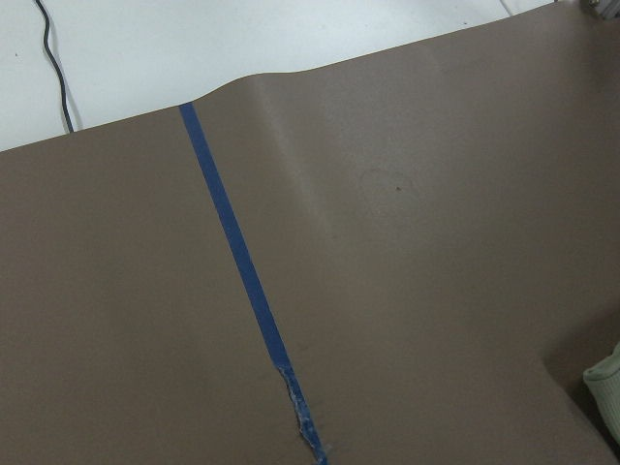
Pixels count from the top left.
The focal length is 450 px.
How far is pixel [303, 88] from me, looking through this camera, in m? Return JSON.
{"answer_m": 0.344}
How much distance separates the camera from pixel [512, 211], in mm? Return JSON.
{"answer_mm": 325}
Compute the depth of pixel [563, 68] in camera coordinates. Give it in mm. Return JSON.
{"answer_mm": 377}
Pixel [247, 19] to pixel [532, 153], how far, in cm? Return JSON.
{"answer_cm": 33.3}
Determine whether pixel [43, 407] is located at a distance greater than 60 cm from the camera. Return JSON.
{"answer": false}
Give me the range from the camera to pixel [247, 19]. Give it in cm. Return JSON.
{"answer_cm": 49.6}
